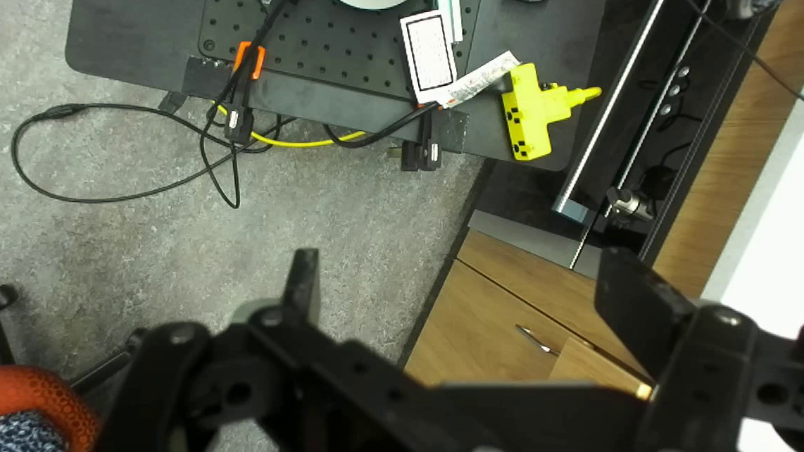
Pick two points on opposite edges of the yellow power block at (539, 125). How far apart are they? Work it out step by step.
Physical size ≈ 10.3 cm
Endpoints: (526, 160), (555, 83)
Size in the image = √((555 - 526)² + (160 - 83)²) = 82 px
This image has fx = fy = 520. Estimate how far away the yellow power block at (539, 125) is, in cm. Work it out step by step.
Depth = focal length × physical size / size in the image = 520 × 10.3 / 82 = 65.3 cm
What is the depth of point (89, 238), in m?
1.336
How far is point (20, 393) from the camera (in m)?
0.854
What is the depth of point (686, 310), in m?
0.124
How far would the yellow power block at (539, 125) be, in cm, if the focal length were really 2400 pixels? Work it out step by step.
Depth = focal length × physical size / size in the image = 2400 × 10.3 / 82 = 301.5 cm
